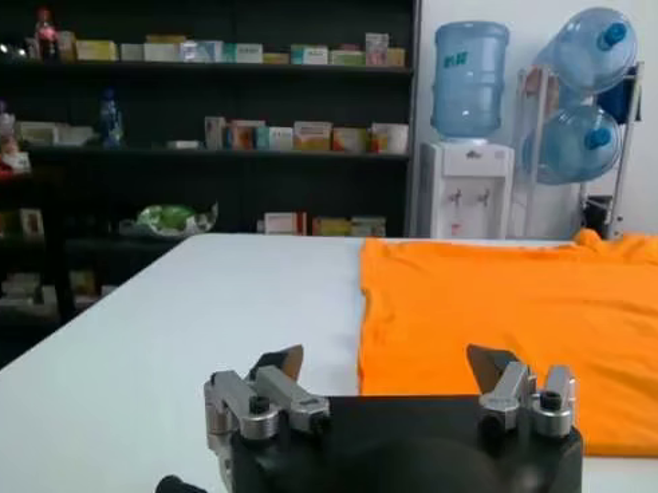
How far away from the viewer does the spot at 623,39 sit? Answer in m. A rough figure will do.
1.33 metres or so.
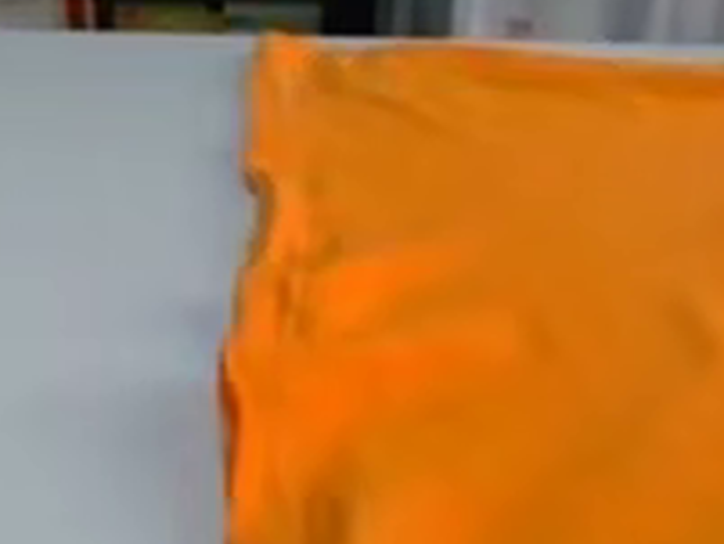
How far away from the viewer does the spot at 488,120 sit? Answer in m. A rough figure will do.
0.53 metres or so.
